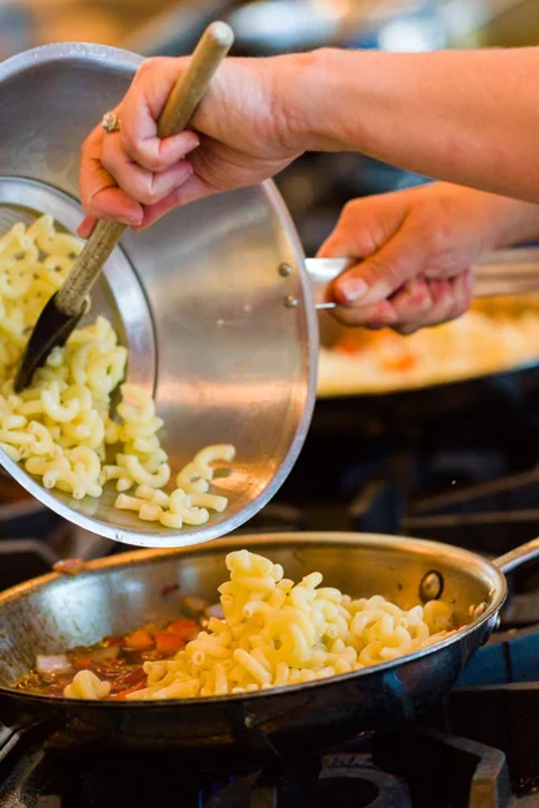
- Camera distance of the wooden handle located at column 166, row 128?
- 99.4 centimetres.
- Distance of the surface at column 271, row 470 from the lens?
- 114.0 centimetres.
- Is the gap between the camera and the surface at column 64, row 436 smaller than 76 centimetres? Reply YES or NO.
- NO.
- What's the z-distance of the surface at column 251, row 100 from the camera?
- 103.4 centimetres.
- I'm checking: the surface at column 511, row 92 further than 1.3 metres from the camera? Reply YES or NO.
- NO.
